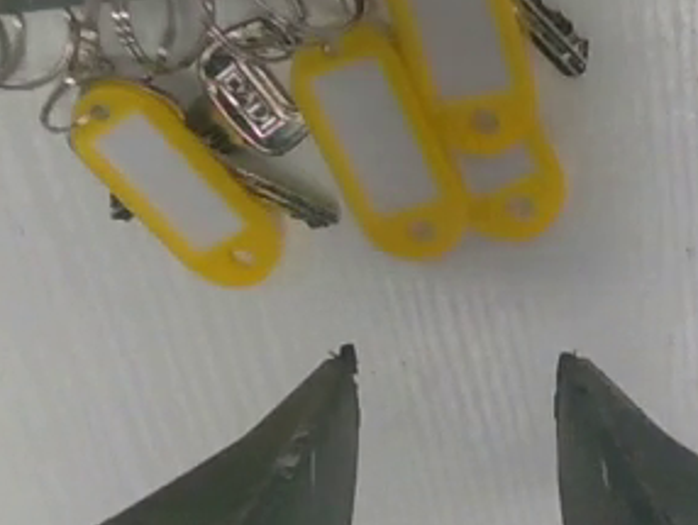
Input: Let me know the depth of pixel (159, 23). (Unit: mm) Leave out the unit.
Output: 192
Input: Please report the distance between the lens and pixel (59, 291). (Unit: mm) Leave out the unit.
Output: 213
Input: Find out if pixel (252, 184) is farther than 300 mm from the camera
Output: No
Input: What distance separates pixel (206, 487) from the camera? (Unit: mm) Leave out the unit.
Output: 95
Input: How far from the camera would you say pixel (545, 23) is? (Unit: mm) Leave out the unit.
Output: 174
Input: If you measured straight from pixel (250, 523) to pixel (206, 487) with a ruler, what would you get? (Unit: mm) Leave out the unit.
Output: 12
